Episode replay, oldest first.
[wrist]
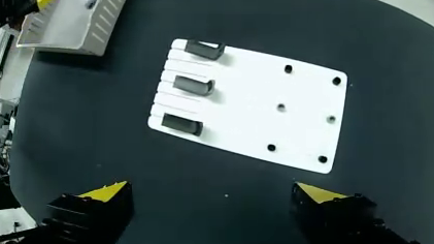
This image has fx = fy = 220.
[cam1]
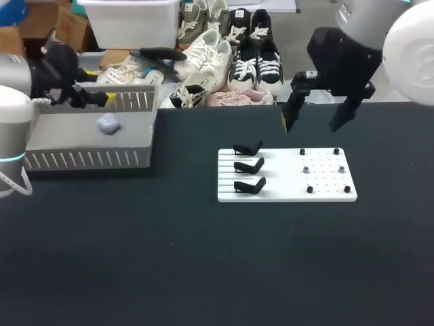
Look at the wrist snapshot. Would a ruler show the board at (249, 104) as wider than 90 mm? Yes.
